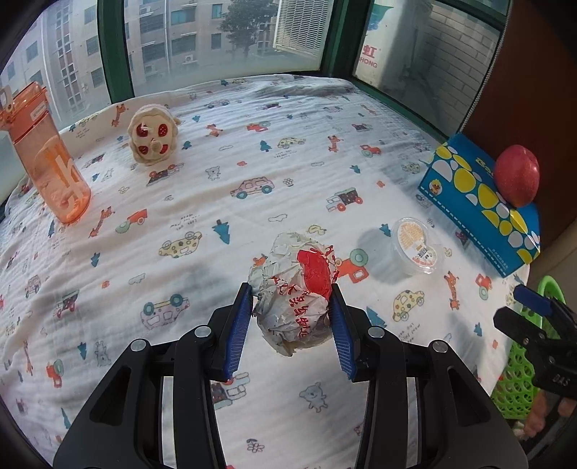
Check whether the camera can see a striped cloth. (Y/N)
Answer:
N
Estimate the distance between the camera and the white sheet near <289, 152>.
Answer:
about 31.9cm
I need to know which of pixel <236, 53> and pixel <127, 356> is farther from the camera.
Answer:
pixel <236, 53>
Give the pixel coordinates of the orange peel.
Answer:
can't see any orange peel
distance from camera to pixel <207, 75>?
Answer:
about 41.6cm
